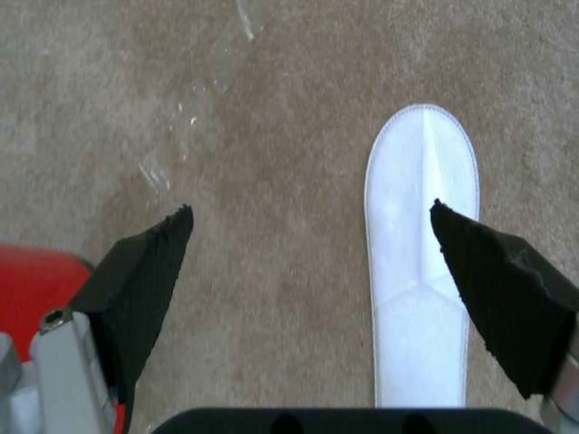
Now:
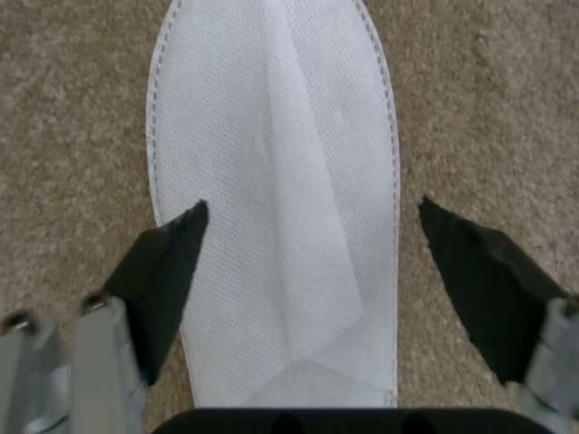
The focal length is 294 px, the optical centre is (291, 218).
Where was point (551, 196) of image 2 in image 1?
[563, 237]
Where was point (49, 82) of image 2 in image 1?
[326, 149]
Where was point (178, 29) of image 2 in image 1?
[385, 137]
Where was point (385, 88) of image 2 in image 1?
[474, 173]
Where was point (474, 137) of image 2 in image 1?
[520, 201]
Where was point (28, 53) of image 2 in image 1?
[320, 137]
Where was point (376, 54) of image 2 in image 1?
[471, 158]
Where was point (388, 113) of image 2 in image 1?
[475, 184]
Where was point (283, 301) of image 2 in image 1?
[418, 257]
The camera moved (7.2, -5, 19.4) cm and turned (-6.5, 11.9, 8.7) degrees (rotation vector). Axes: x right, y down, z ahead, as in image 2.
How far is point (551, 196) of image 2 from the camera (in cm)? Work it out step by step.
In image 1: (563, 237)
Lens distortion: small
Corrected for the turn = (563, 237) rotated by (6.5, -11.9, -8.7) degrees = (466, 172)
Disparity in x = 466 - 551 = -85 px
Pixels from centre = 466 - 291 = 175 px
Depth = (focal length · move right - pixels from centre · move ahead) / disparity = (294 · 7.2 - 175 · 19.4) / (-85) = (2116.8 - 3395) / (-85) = -1278.2 / (-85) = 15.0 cm
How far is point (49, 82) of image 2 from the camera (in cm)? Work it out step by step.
In image 1: (326, 149)
Lens distortion: small, but non-square pixels can throw off triangulation
Depth by eye ≈ 13.5 cm
